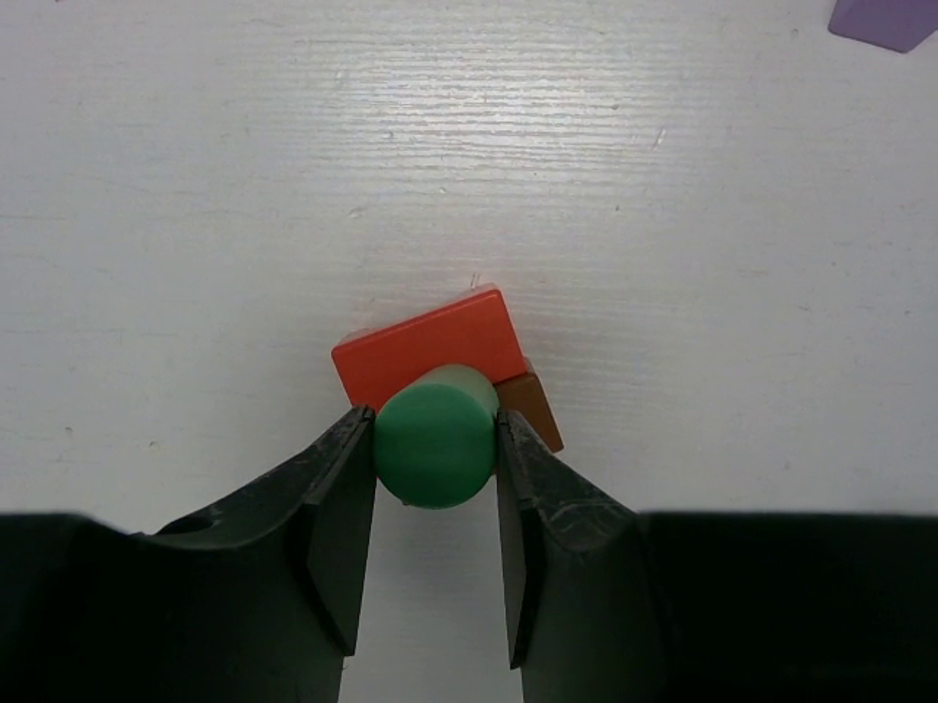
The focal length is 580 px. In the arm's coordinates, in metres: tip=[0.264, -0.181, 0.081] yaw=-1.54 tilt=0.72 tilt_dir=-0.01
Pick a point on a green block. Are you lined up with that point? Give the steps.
Green block: at (433, 426)
Spot straight below the gripper: (437, 421)
Error right in the picture ≈ -0.001 m
Error up in the picture ≈ 0.002 m
Picture right, in the arm's axes = (cos(yaw), sin(yaw)) = (cos(-1.54), sin(-1.54)) = (0.031, -1.000)
Picture up, in the arm's axes = (-sin(yaw), cos(yaw)) = (1.000, 0.031)
Move = error right × picture right + error up × picture up = -0.001 × (0.031, -1.000) + 0.002 × (1.000, 0.031) = (0.002, 0.001) m
Target = tip + move = (0.264, -0.181) + (0.002, 0.001) = (0.266, -0.180) m
Distance to move = √(0.002² + 0.001²) = 0.002 m
Lined up (within 0.02 m)? 0.002 < 0.02, so yes
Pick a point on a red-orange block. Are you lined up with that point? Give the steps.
Red-orange block: at (431, 350)
Spot straight below the gripper: (437, 421)
Error right in the picture ≈ -0.002 m
Error up in the picture ≈ 0.012 m
Picture right, in the arm's axes = (cos(yaw), sin(yaw)) = (cos(-1.54), sin(-1.54)) = (0.031, -1.000)
Picture up, in the arm's axes = (-sin(yaw), cos(yaw)) = (1.000, 0.031)
Move = error right × picture right + error up × picture up = -0.002 × (0.031, -1.000) + 0.012 × (1.000, 0.031) = (0.012, 0.002) m
Target = tip + move = (0.264, -0.181) + (0.012, 0.002) = (0.276, -0.179) m
Distance to move = √(0.012² + 0.002²) = 0.012 m
Lined up (within 0.02 m)? 0.012 < 0.02, so yes
